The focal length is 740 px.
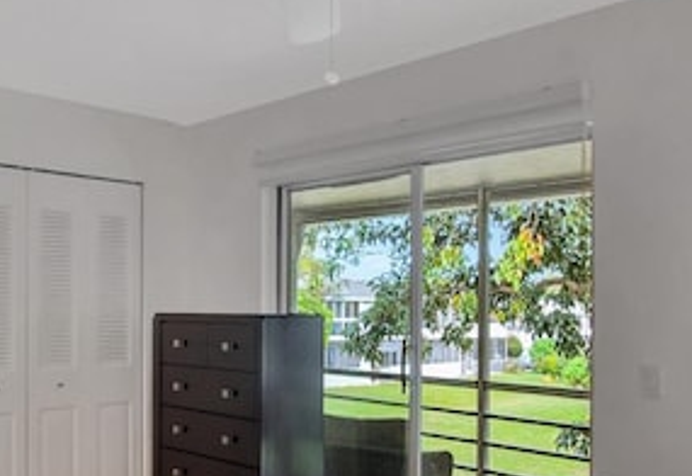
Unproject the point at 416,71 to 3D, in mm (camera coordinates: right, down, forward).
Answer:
(269, -671, 3225)

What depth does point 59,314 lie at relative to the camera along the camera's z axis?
3449mm

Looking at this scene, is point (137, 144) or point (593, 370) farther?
point (137, 144)

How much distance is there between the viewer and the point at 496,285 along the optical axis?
3.17 m

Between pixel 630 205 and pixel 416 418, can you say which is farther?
pixel 416 418

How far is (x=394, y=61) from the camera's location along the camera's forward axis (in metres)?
3.23

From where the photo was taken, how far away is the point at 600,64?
2.75 m

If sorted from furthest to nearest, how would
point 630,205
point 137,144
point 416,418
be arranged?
point 137,144
point 416,418
point 630,205

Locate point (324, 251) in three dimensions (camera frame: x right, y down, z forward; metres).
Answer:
(-0.12, 0.08, 3.74)

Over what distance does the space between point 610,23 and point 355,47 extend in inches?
35.2

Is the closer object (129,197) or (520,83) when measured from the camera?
(520,83)

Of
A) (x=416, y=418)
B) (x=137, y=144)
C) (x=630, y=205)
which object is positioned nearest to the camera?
(x=630, y=205)

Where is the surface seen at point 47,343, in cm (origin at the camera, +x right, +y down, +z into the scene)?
(-145, 51, 339)

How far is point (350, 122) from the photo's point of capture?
345cm

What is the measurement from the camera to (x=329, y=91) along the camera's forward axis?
3.56m

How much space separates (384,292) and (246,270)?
2.73 ft

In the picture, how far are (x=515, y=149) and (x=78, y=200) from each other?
205cm

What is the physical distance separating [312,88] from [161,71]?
73cm

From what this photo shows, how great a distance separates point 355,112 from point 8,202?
165 cm

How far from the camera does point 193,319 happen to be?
3.34m

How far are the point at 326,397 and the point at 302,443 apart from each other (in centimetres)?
45

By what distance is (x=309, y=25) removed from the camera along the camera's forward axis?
6.60ft

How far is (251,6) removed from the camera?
8.44ft
